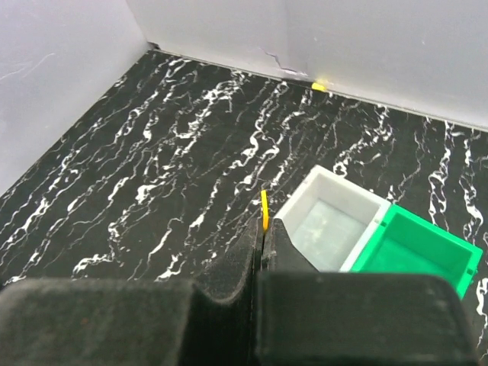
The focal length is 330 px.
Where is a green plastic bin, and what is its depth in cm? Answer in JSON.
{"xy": [412, 247], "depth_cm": 47.2}
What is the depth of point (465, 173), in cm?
54.7
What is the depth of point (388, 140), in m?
0.60
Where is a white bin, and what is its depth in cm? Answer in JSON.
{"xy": [331, 213], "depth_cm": 52.6}
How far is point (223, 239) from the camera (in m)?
0.52
